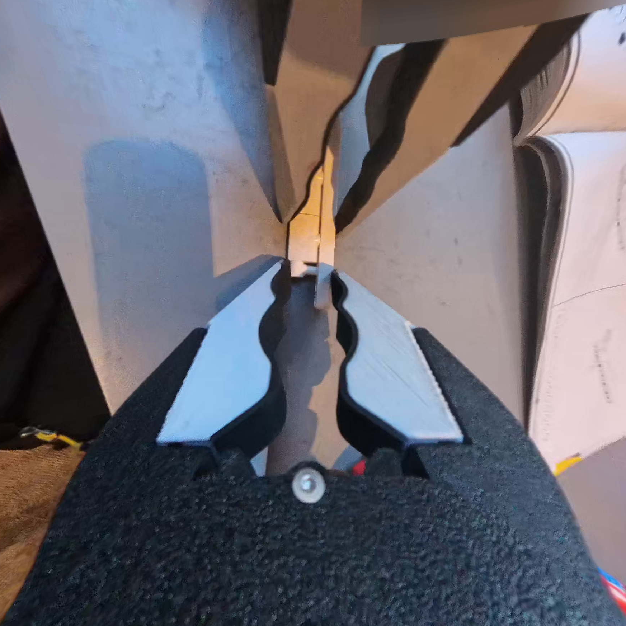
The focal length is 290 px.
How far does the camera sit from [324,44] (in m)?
0.08

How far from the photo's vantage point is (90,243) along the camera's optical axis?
122 millimetres

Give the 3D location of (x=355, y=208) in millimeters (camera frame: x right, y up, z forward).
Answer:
(19, 49, 130)

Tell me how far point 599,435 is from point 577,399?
0.05m

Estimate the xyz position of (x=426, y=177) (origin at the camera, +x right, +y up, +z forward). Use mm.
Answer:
(70, 85, 177)

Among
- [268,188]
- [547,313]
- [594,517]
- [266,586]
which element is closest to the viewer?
[266,586]

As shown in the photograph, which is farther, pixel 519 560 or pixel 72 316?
pixel 72 316

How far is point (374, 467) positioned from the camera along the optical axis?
0.06 m

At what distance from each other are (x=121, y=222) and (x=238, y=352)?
90 mm

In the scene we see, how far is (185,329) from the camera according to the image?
0.14 m

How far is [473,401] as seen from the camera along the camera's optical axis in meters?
0.07

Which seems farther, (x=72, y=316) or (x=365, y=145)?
(x=72, y=316)

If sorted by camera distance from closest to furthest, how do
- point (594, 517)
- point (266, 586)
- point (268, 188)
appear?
point (266, 586), point (268, 188), point (594, 517)

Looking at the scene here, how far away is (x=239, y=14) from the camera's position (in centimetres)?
13.1

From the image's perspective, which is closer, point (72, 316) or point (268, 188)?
point (268, 188)

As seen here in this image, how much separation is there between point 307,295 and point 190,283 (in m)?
0.06

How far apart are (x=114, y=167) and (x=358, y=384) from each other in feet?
0.44

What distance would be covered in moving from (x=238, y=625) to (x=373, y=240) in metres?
0.16

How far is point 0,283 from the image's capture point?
15.4 cm

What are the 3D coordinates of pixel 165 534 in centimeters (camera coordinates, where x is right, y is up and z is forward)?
(-2.3, -3.5, 4.7)

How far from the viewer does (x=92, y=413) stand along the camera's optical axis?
0.712ft

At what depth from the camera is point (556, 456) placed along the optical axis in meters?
0.24

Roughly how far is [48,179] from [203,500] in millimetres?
140
